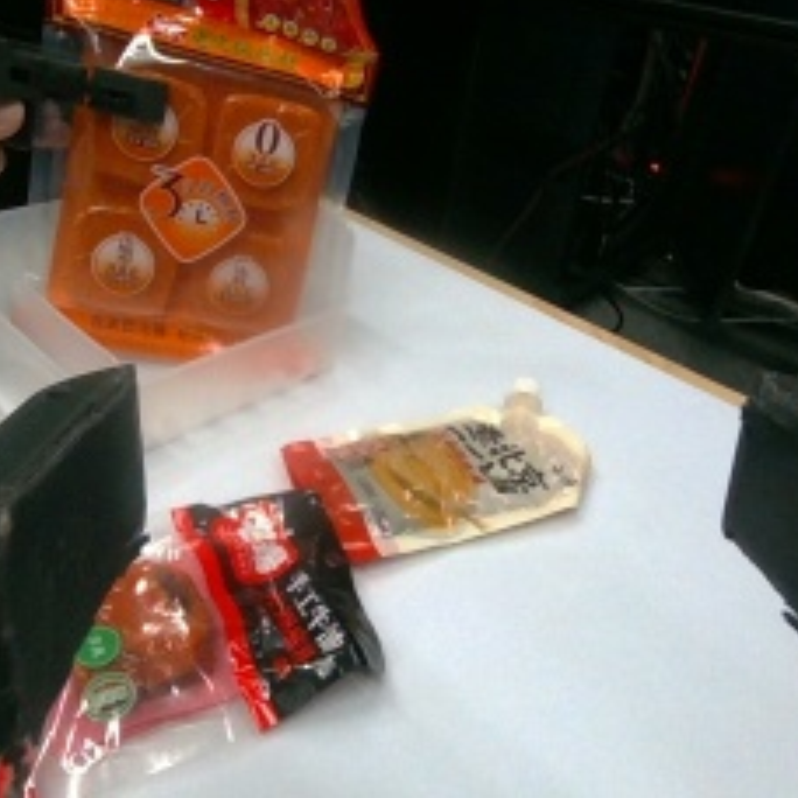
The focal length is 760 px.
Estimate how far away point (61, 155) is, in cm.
44.3
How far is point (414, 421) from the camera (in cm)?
44.4
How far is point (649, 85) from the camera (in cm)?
188.3
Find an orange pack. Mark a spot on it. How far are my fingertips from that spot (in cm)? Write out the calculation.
Where the fingertips would meet: pixel (419, 421), depth ~ 11.2 cm
Orange pack: pixel (194, 190), depth ~ 45.1 cm
Forward = object depth - fingertip depth = 45.1 - 11.2 = 33.9 cm
Right of the fingertips ~ -10.6 cm
Down from the fingertips ~ -11.7 cm
Straight-line distance = sqrt(forward**2 + right**2 + down**2) = sqrt(33.9**2 + (-10.6)**2 + (-11.7)**2) = 37.4 cm
